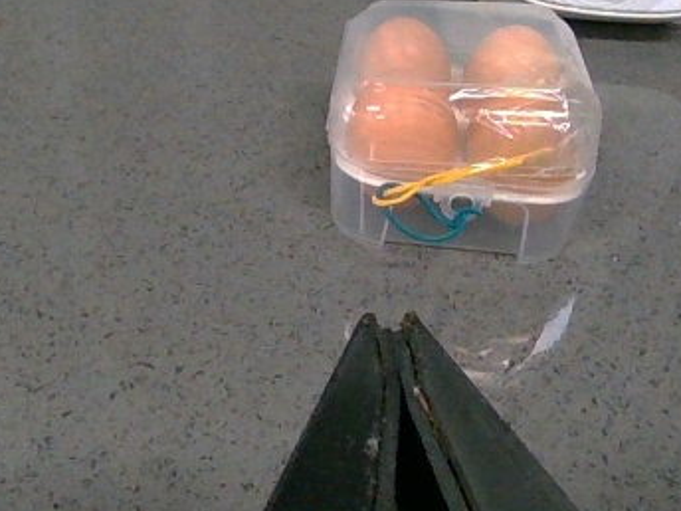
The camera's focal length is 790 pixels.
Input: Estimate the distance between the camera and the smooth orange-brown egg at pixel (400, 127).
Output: ~11.2 inches
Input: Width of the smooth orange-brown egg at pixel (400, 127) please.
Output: ~1.6 inches
